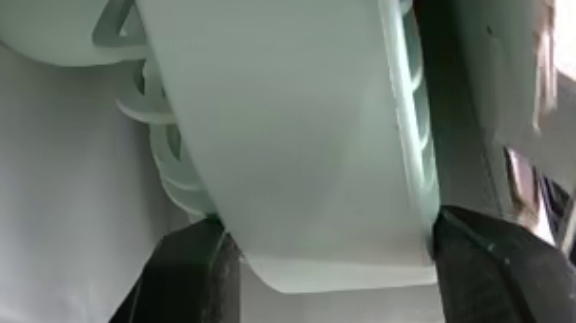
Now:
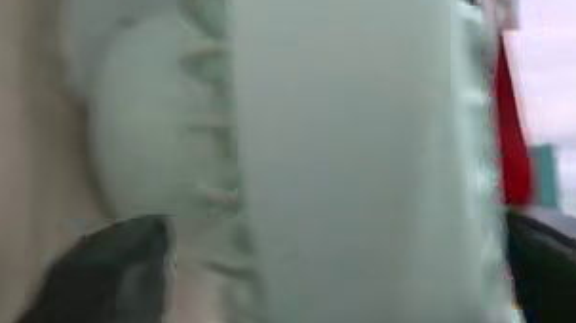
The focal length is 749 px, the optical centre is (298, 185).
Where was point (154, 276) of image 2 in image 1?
on the gripper
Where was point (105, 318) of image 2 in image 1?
on the gripper
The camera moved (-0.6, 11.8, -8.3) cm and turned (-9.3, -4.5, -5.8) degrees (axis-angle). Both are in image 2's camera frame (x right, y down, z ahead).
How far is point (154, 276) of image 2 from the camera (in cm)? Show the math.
Same point in image 1: it moves with the camera, so can't triangulate
Estimated depth ≈ 9.2 cm
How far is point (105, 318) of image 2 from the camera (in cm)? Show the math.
Same point in image 1: it moves with the camera, so can't triangulate
Estimated depth ≈ 7.8 cm
